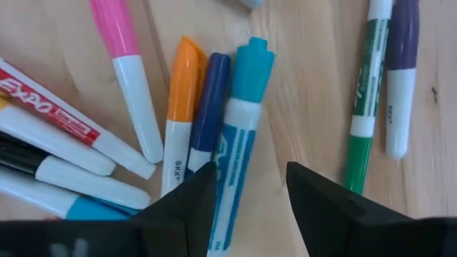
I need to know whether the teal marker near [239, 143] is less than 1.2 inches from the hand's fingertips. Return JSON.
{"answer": true}
